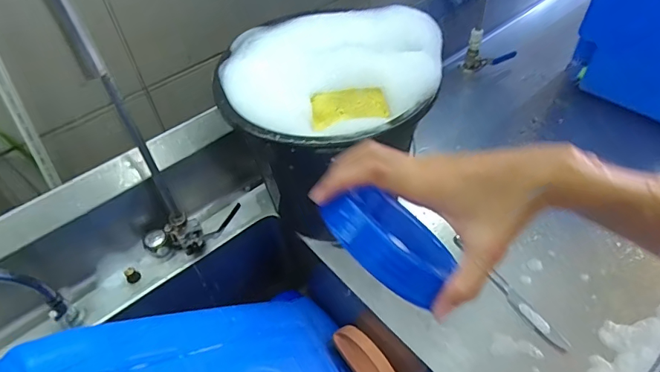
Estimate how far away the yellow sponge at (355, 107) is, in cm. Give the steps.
Endpoints: (311, 114), (385, 99)
True size ≈ 9.7 cm
Apparent size = √((385 - 311)² + (114 - 99)²) = 76 px
Focal length ≈ 450 px
Depth = focal length · true size / apparent size = 450 · 9.7 / 76 = 57.4 cm
